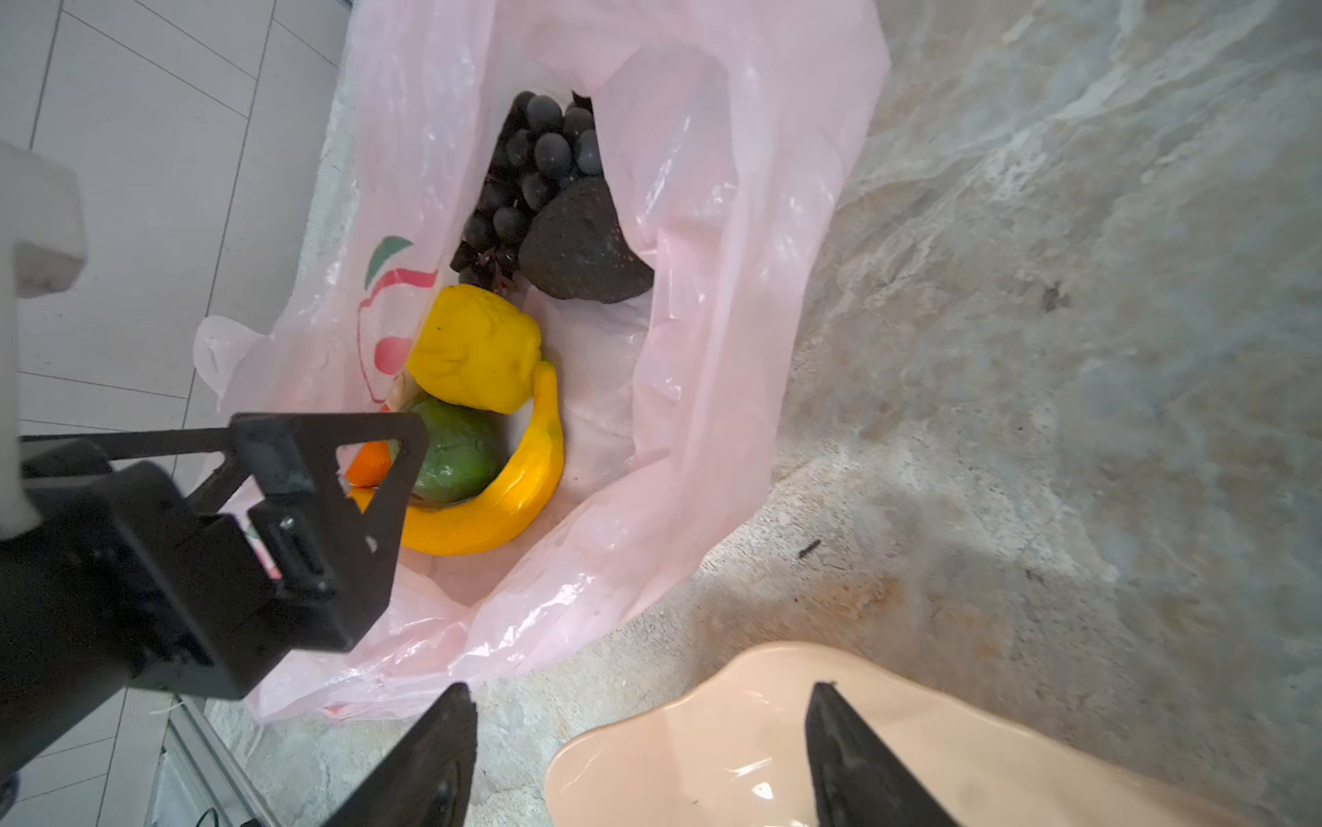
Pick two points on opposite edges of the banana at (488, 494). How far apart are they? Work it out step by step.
Physical size ≈ 10.4 cm
Edge pixels: (434, 555), (558, 415)
Size in the image = √((558 − 434)² + (555 − 415)²) = 187 px
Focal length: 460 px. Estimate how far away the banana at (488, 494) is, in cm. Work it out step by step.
Depth = focal length × physical size / size in the image = 460 × 10.4 / 187 = 25.6 cm
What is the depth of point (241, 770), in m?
0.42
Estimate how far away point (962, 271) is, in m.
0.18
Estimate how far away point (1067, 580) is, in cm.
15.5
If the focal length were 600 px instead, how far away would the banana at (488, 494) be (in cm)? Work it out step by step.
Depth = focal length × physical size / size in the image = 600 × 10.4 / 187 = 33.4 cm
